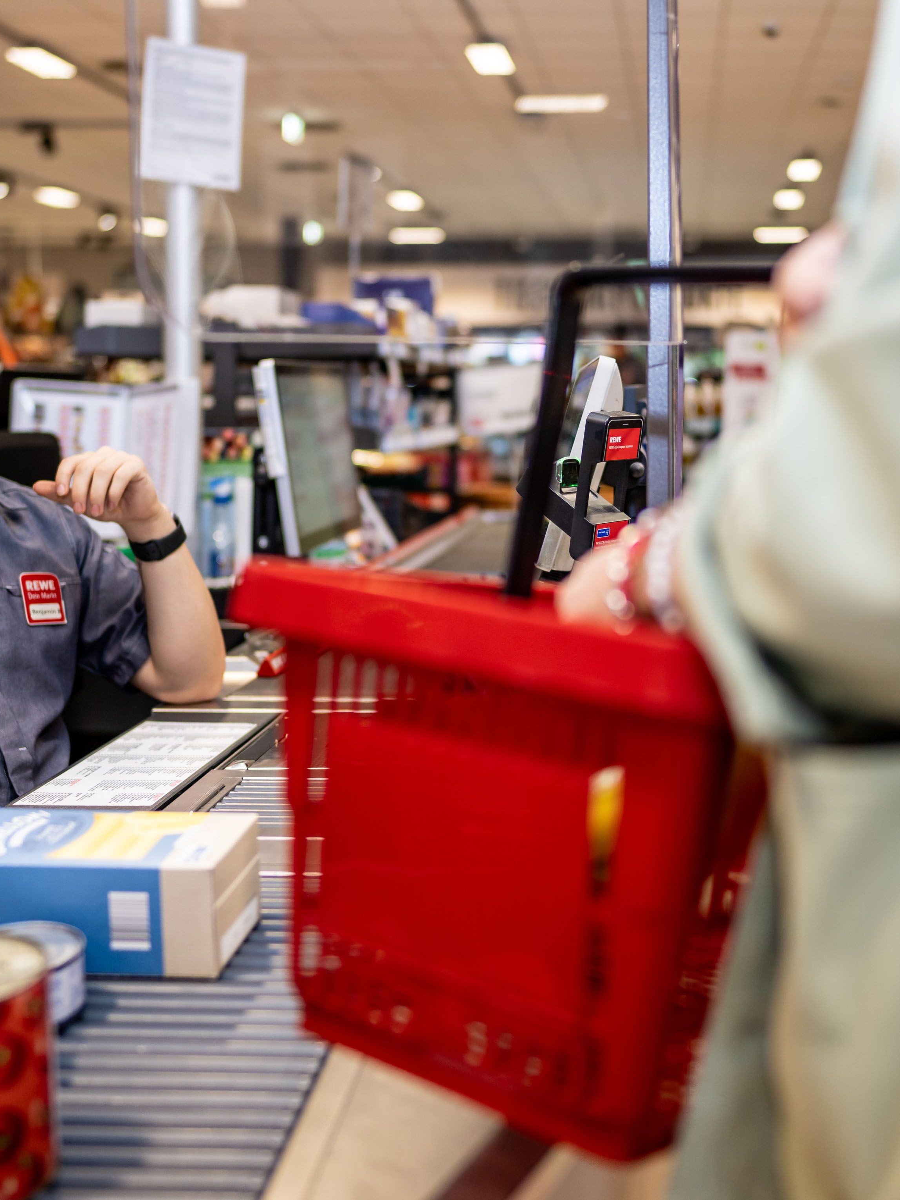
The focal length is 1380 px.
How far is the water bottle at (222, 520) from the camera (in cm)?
350.2
